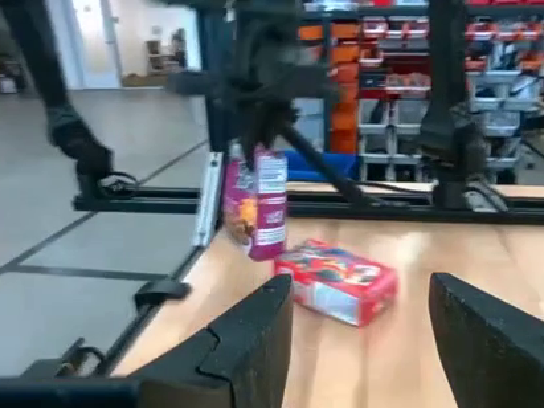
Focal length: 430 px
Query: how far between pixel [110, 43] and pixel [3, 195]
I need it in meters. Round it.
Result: Around 2.78 meters, point to point.
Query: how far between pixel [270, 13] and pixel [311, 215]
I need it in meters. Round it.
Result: Around 0.37 meters, point to point.
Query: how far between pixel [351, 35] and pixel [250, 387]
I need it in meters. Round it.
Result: Around 2.60 meters, point to point.
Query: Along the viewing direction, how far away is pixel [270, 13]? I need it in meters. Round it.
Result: Its depth is about 0.39 meters.
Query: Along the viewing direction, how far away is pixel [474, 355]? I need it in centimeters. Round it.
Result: Close to 8 centimeters.
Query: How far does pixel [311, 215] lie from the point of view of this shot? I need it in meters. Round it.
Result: Close to 0.70 meters.
